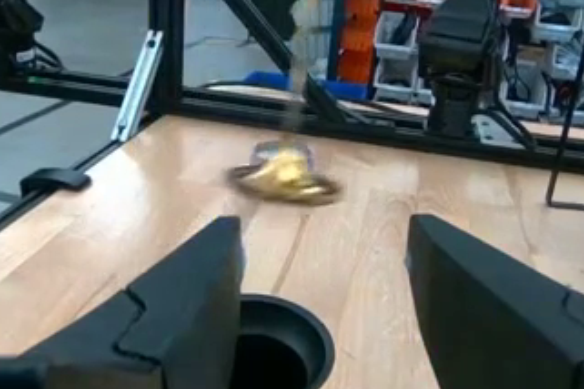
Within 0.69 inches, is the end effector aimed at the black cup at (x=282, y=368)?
no
